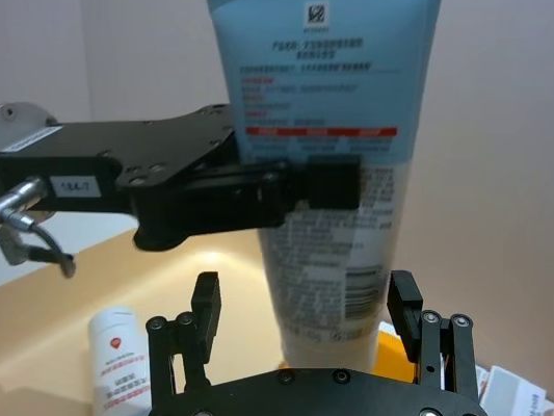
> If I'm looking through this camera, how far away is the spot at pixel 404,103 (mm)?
126 mm
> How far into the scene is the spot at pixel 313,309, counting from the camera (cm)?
17 cm
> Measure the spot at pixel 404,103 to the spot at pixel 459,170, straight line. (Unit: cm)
30 cm
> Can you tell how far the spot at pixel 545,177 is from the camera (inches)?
14 in
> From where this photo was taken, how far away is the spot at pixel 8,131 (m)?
0.18 m
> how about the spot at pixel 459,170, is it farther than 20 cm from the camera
yes
